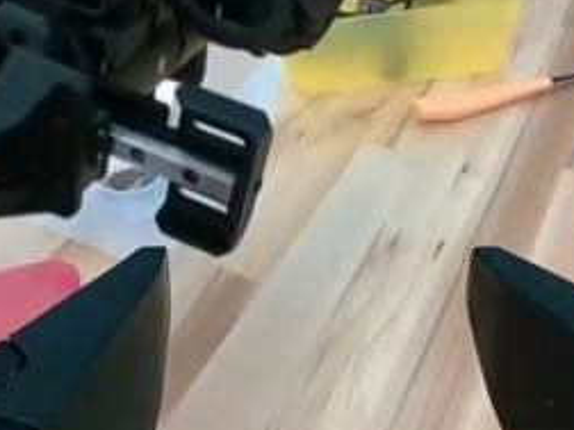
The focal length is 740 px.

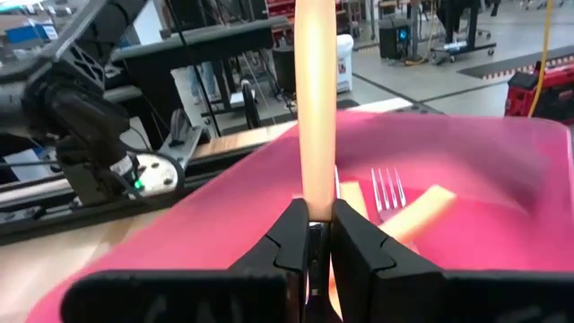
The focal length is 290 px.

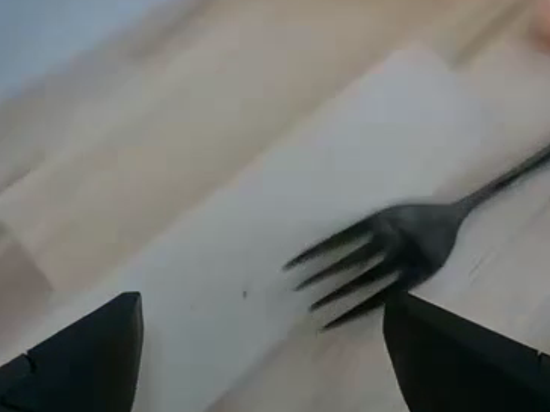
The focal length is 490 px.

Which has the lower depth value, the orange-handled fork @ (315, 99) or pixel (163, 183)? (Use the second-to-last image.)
the orange-handled fork @ (315, 99)
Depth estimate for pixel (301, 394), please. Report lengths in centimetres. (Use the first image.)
38 cm
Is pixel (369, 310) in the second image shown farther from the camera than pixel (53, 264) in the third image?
no
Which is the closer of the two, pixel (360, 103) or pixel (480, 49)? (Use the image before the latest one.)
pixel (360, 103)
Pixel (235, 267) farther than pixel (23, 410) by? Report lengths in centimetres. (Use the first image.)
38 cm
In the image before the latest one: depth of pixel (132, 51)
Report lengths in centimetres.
66 cm
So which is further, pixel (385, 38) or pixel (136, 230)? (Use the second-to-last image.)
pixel (385, 38)
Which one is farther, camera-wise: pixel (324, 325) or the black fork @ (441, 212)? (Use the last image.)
the black fork @ (441, 212)
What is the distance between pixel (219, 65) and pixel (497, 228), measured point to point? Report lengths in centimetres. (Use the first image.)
25 cm
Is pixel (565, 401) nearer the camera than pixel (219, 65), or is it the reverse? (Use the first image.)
pixel (565, 401)
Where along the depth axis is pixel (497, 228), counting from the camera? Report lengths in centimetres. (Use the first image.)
46 cm
